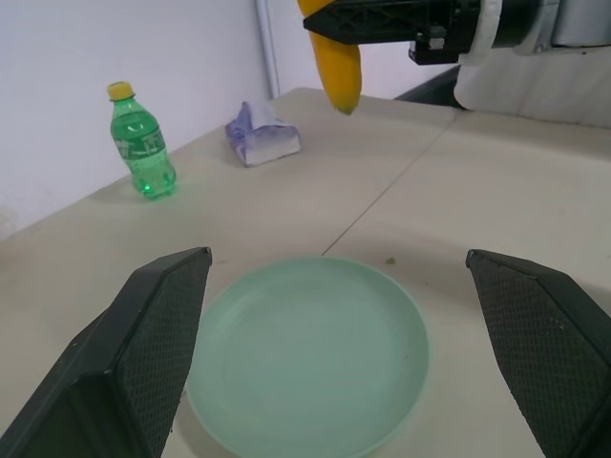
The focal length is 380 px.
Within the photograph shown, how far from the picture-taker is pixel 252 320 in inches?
13.35

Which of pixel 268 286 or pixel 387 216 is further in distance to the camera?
pixel 387 216

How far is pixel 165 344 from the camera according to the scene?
0.235 feet

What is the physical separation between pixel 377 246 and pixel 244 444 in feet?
0.777

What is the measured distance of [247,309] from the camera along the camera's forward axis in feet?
1.145

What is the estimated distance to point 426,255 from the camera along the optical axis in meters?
0.391

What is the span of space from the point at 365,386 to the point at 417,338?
2.33 inches

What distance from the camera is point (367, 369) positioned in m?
0.289

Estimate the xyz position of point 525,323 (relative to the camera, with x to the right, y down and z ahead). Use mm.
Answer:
(45, 20, 77)

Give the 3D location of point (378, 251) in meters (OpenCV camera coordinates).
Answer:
(0.076, 0.023, 0.405)

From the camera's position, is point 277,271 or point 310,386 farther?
point 277,271

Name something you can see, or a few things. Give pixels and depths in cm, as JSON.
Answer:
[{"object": "crumpled white-and-lilac paper packet", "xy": [260, 138], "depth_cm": 58.2}]

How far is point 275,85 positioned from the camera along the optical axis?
42.59 inches

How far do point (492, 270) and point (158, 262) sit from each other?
78 millimetres

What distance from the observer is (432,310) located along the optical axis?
33.2 cm

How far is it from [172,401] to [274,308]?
276 millimetres

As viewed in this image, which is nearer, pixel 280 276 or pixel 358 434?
pixel 358 434

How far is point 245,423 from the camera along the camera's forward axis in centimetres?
26.3
